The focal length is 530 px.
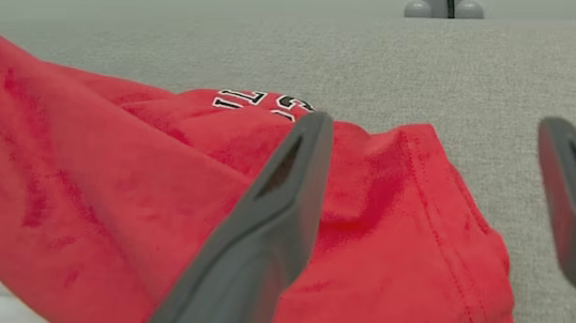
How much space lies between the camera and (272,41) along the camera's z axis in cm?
42.3

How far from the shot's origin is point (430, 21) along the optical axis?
40.4 cm

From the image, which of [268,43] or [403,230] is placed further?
[268,43]

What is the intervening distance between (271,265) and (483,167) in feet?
0.647

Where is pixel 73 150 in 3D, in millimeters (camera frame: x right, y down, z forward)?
(-82, -6, 239)

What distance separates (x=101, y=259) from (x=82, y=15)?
78.7cm

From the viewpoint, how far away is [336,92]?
1.107ft

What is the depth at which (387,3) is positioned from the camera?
70.2 centimetres

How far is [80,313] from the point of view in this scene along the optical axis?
0.218m

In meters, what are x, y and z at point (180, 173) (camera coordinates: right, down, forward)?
(-0.039, 0.004, 0.219)

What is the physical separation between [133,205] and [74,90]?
6.5cm

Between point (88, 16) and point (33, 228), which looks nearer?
point (33, 228)

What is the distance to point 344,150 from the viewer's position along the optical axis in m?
0.234

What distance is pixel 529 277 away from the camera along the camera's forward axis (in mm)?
201

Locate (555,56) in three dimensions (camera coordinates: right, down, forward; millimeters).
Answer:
(180, -71, 323)

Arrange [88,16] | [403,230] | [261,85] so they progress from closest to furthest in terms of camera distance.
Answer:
[403,230] < [261,85] < [88,16]

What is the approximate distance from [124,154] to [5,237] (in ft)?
0.174

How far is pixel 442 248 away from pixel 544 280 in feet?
0.151

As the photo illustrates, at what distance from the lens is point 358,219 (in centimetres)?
22.0

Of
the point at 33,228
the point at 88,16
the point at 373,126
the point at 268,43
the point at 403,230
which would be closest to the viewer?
the point at 403,230

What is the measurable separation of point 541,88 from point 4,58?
0.282 metres

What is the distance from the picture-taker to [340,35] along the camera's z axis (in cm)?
41.0
